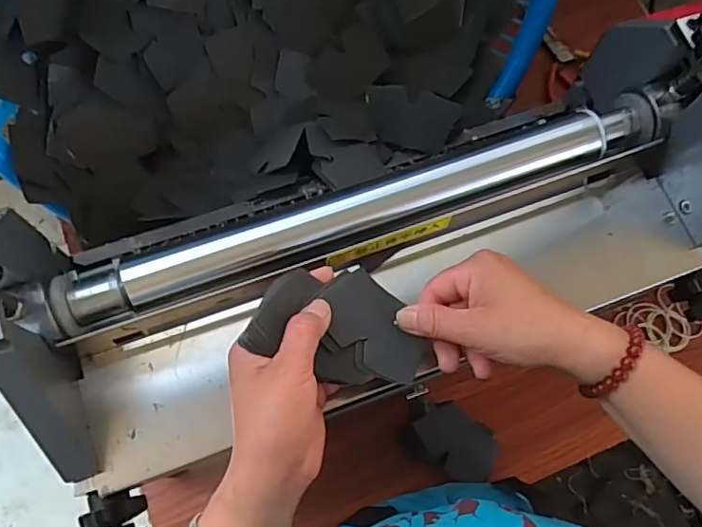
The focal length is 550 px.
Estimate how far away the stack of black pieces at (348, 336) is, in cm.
36.8
